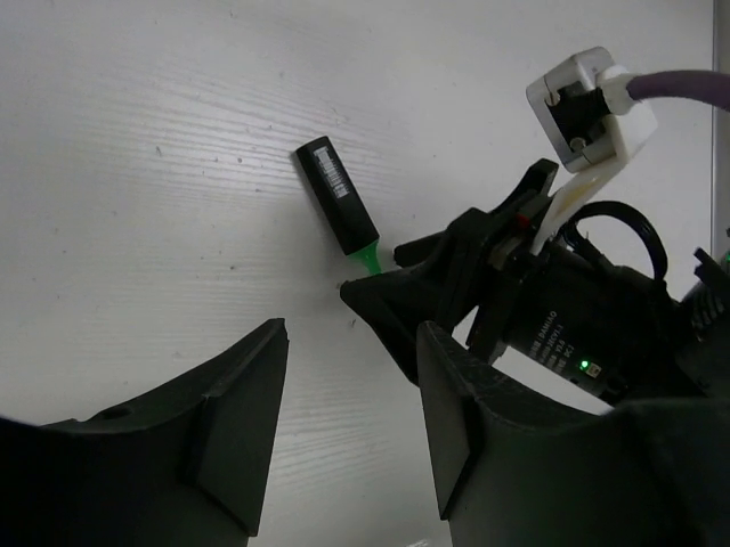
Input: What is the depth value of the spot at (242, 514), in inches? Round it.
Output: roughly 4 inches
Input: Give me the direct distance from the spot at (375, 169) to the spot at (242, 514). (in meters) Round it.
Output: roughly 0.25 meters
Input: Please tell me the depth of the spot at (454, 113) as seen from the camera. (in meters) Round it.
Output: roughly 0.35 meters
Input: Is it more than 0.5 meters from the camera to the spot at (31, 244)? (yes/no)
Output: no
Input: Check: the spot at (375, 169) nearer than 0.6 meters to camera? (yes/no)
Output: yes
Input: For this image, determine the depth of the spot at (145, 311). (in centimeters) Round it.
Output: roughly 23 centimeters
